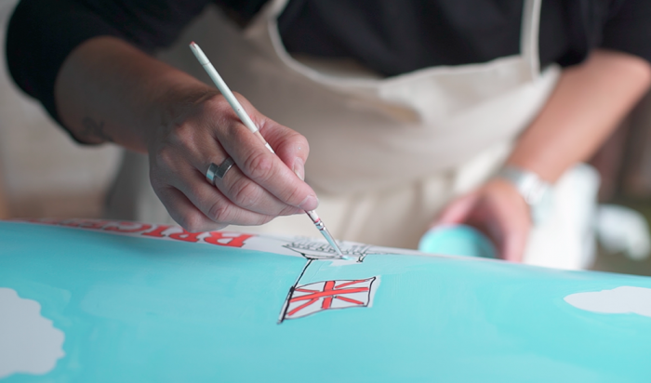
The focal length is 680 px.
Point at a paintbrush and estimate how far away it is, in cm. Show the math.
Position in the image: (255, 132)
Edges: (192, 43), (344, 258)
Apparent span = sqrt((344 - 192)**2 + (258 - 43)**2) = 263 px
True span ~ 15.8 cm
Distance = focal length * true span / apparent span = 680 * 15.8 / 263 = 40.9 cm
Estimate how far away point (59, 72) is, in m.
0.54
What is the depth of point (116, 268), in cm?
43.2
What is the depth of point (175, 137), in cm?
41.7
